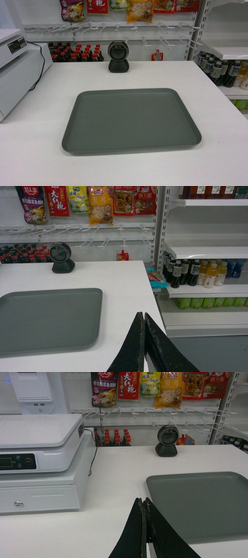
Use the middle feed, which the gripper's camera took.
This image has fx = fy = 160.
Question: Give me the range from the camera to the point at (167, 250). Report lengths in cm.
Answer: 115.3

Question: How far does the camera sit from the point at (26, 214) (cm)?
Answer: 107.7

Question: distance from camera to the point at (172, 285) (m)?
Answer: 1.161

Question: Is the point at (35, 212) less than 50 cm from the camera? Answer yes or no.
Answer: no

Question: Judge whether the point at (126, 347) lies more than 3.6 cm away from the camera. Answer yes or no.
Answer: yes

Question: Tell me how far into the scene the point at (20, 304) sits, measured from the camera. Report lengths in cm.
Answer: 51.2

